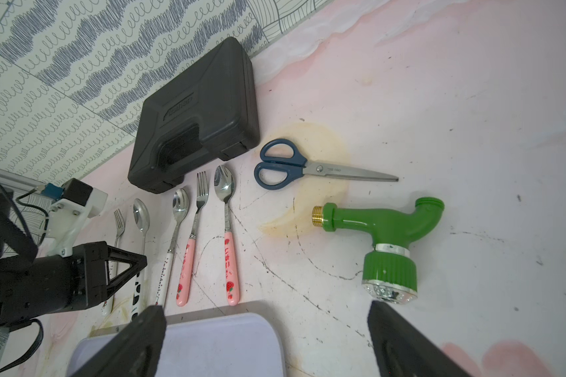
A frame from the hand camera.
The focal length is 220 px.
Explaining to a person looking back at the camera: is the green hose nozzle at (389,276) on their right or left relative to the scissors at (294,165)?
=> Left.
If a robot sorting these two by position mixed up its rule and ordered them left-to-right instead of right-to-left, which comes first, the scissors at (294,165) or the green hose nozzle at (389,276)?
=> The scissors.
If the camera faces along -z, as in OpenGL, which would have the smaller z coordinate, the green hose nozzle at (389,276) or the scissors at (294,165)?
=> The scissors.
